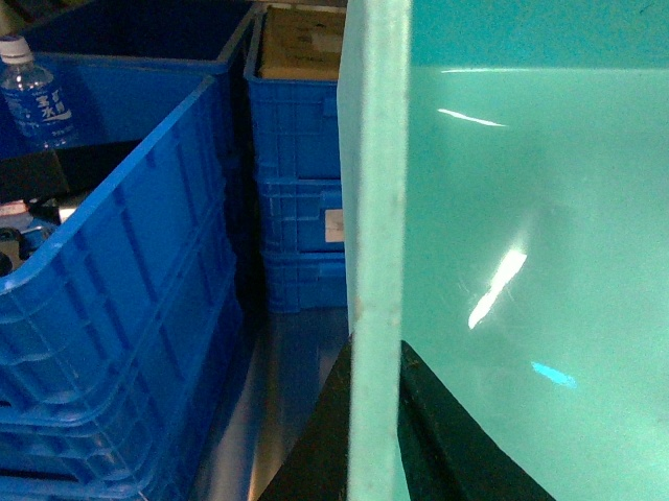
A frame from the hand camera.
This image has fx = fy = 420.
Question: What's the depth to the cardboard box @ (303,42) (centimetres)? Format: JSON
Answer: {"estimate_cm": 73.1}

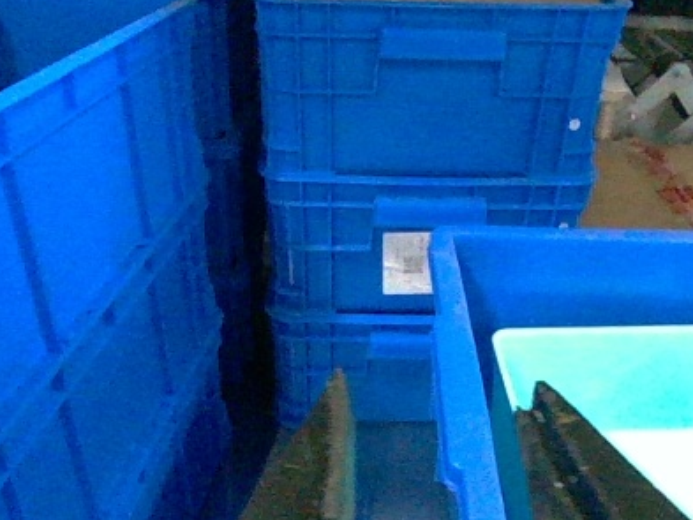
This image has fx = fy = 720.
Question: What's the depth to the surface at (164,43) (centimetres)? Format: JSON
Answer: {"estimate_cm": 53.1}

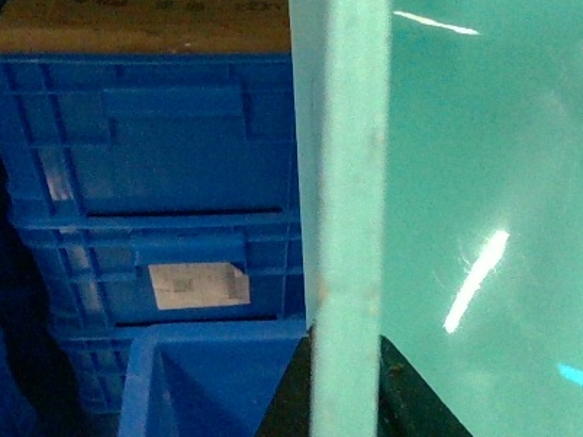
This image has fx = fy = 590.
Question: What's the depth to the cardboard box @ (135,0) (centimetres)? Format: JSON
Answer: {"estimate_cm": 53.0}

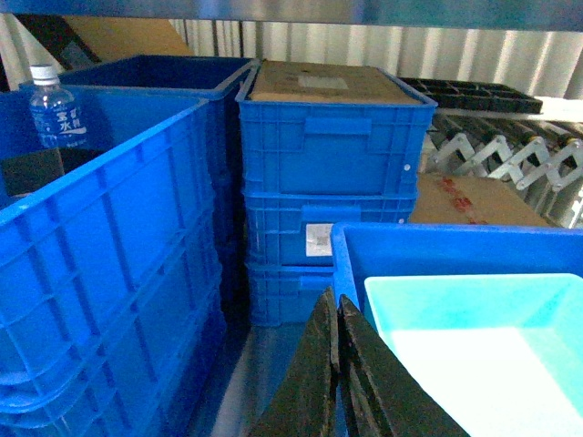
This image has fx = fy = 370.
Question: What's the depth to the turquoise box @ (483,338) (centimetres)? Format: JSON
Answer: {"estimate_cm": 55.8}

